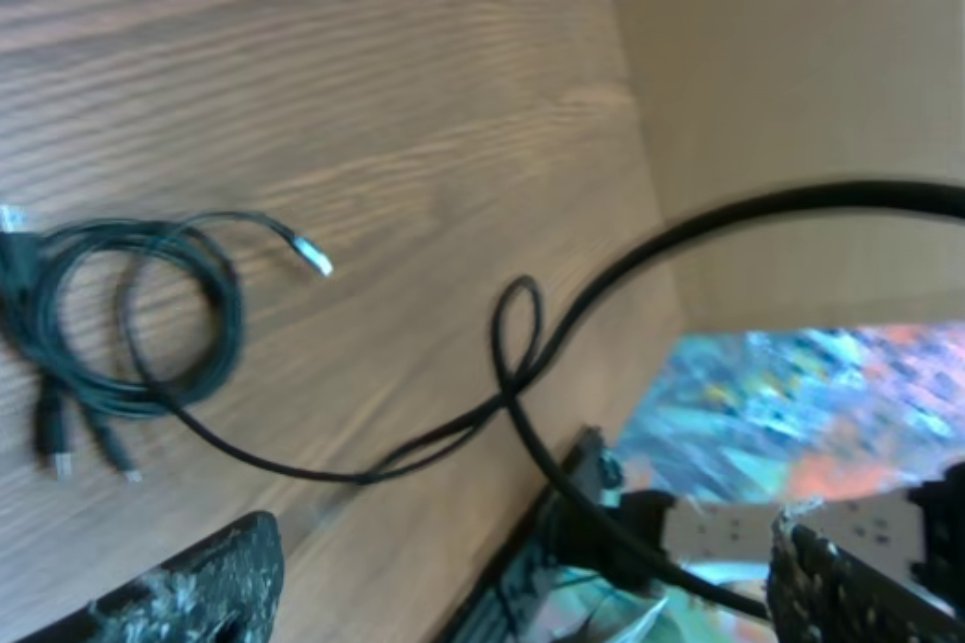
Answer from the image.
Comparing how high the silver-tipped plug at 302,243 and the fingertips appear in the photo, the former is higher.
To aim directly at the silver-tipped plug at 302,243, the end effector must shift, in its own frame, down.
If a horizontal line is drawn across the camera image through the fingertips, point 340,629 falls below it.
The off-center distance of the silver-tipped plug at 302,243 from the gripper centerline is 0.15 metres left.
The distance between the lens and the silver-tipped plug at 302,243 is 0.40 metres.
